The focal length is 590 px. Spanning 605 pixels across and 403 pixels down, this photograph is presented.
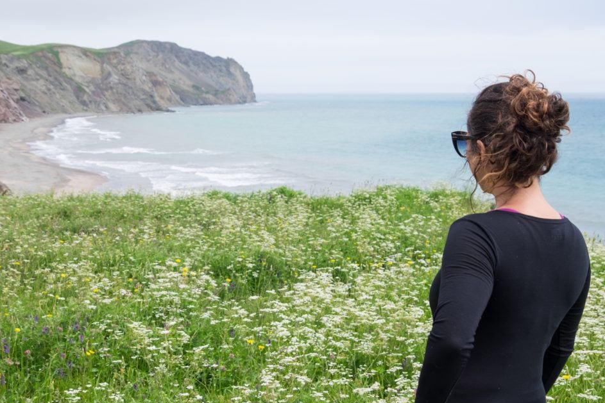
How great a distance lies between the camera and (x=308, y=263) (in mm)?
7991

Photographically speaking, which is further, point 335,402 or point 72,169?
point 72,169

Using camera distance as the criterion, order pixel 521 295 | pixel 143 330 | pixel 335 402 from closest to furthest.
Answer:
pixel 521 295 → pixel 335 402 → pixel 143 330

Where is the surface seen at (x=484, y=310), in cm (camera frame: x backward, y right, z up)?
(-180, 56, -33)

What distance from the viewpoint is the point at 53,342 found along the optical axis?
5.02 m

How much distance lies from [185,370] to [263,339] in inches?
28.2

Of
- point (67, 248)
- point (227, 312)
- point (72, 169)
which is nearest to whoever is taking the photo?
point (227, 312)

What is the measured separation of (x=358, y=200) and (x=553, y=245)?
13.3 meters

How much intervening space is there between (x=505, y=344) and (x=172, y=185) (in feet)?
101

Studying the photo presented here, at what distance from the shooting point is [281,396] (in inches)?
160

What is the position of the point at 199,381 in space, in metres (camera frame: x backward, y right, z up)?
(-4.75, -0.82, -1.45)

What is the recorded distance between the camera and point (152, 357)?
5.01m

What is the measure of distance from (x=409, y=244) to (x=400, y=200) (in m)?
5.14

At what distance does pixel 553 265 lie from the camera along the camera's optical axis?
6.38ft

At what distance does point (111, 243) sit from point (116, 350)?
506 centimetres

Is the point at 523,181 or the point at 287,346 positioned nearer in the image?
the point at 523,181

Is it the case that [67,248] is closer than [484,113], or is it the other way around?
[484,113]

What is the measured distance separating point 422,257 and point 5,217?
312 inches

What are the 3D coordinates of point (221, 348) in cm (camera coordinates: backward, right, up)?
(-507, -69, -126)

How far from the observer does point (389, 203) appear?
14046mm

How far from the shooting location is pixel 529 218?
1.93 meters

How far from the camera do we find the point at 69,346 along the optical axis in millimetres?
4921

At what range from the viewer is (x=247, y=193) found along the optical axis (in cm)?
1699
